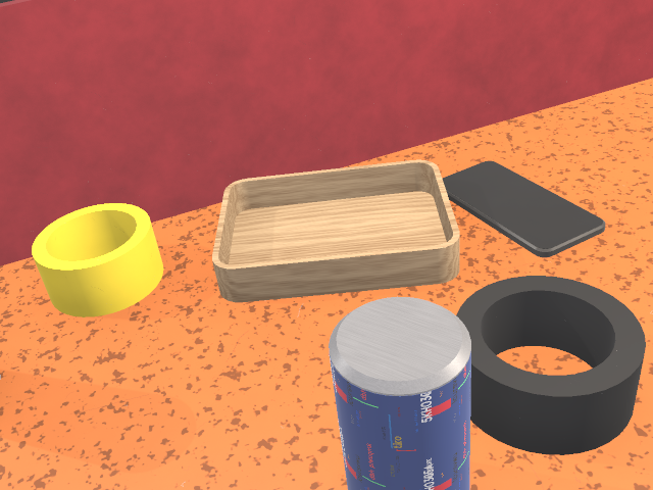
**How far is pixel (539, 369) from where the picture was taken? Tell me briefly.**
About 47.4 cm.

**Compute the depth difference, pixel (190, 117) minus the tray at pixel (336, 228). Tell me briefly.**
Around 38.5 cm, I think.

**How far does the phone at pixel (521, 208) lie from the point of view of this shot? Answer in a sentence.**
The phone at pixel (521, 208) sits about 61.8 cm away.

**How far would I have to move to get from the phone at pixel (521, 208) to pixel (247, 376) in a straight line? Tell me briefly.**
Straight line: 28.2 cm.

**In terms of distance from the camera, by what margin does pixel (262, 187) exceed pixel (346, 453)? Tell me briefly.**
Roughly 30.3 cm farther from the camera.

**Please tell me the depth of pixel (247, 376) as seen from the camera. Tell me briefly.**
49.4 cm from the camera.

